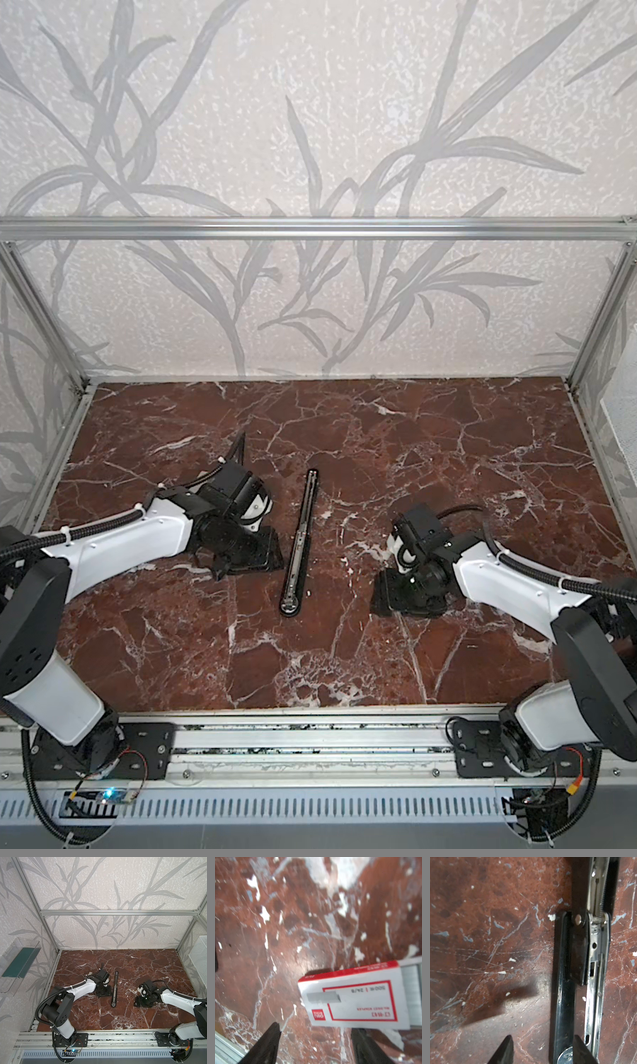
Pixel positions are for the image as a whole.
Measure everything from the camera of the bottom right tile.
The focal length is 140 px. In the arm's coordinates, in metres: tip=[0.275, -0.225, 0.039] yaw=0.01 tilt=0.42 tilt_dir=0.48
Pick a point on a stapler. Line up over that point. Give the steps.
Stapler: at (561, 990)
Spot straight below the gripper: (527, 1016)
Offset right in the image ≈ 0.028 m
Offset up in the image ≈ 0.022 m
Image right, in the arm's axes = (cos(yaw), sin(yaw)) = (cos(0.01), sin(0.01)) = (1.000, 0.010)
Image up, in the arm's axes = (-sin(yaw), cos(yaw)) = (-0.010, 1.000)
Move = offset right * image right + offset up * image up = 0.028 * (1.000, 0.010) + 0.022 * (-0.010, 1.000) = (0.028, 0.022) m
Target = tip + move = (0.275, -0.225) + (0.028, 0.022) = (0.303, -0.203) m
Distance to move = sqrt(0.028^2 + 0.022^2) = 0.036 m
Lined up to begin with (within 0.02 m)? 0.036 >= 0.02, so no
